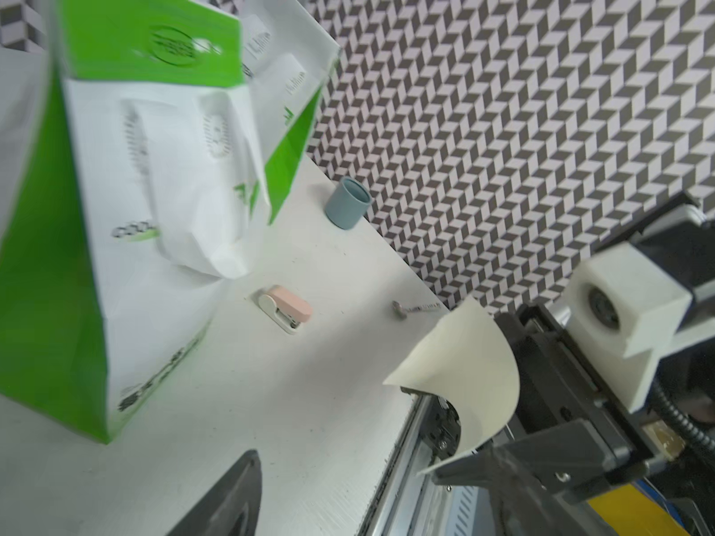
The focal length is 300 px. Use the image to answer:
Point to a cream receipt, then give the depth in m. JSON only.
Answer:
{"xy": [462, 371], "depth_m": 0.158}

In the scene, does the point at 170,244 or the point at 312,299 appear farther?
the point at 312,299

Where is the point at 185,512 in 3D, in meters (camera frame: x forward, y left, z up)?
(0.231, 0.139, -0.184)

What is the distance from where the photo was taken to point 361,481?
1.080ft

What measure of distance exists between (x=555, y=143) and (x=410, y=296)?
38.4 centimetres

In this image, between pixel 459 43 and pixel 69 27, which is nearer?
pixel 69 27

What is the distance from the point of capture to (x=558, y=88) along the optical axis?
552 millimetres

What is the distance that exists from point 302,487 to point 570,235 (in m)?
0.64

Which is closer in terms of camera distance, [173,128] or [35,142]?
[35,142]

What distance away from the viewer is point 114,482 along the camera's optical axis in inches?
8.68

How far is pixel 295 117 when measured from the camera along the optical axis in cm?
35.2

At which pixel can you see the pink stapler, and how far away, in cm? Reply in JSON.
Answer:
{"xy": [283, 308], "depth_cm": 39.3}

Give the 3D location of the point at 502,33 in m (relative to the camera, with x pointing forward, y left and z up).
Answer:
(0.568, -0.262, 0.395)

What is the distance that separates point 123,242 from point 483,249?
681 mm

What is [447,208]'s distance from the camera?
70.2cm

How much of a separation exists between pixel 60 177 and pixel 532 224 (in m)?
0.71

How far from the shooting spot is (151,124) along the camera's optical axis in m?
0.14

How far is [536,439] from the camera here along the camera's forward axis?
0.463ft

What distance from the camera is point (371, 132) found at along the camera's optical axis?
2.394ft
